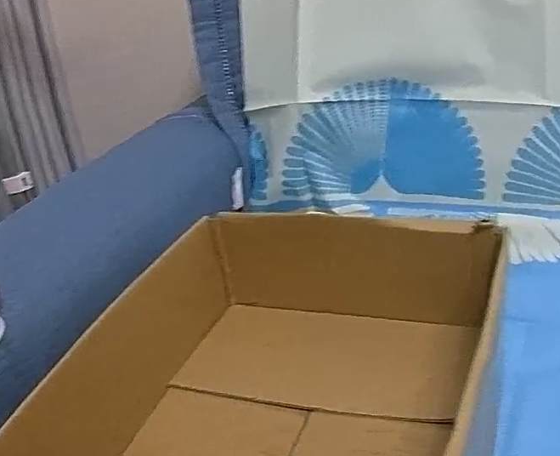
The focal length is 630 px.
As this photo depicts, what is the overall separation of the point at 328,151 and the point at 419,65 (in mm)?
161

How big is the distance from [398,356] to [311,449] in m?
0.123

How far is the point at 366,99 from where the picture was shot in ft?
2.605

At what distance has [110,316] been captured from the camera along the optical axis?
477 millimetres

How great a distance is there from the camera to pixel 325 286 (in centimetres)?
58.9

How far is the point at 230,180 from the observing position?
828mm

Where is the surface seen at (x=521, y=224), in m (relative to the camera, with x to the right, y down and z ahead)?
(0.286, -0.010, 0.725)

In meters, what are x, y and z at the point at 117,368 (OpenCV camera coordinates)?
(-0.129, 0.104, 0.478)

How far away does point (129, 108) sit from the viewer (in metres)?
1.180

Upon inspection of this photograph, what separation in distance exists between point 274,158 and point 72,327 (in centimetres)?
40.0

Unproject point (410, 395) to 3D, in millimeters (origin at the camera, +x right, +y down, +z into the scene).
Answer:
(101, 130, 477)

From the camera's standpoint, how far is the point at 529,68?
0.717 meters

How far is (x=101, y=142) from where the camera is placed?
1238 millimetres

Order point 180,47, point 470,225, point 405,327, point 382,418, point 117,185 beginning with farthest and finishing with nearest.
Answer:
point 180,47
point 117,185
point 405,327
point 470,225
point 382,418

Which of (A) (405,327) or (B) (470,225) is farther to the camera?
(A) (405,327)

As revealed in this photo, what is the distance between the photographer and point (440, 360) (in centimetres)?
50.5

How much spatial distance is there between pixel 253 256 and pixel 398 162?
11.25 inches

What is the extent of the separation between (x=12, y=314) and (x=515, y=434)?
41.5 cm

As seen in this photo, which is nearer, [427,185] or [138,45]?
[427,185]

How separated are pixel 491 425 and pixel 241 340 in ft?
0.851

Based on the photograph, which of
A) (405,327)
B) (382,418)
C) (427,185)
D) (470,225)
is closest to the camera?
(382,418)

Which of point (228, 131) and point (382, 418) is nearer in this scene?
point (382, 418)

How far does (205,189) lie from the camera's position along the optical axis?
0.772 m
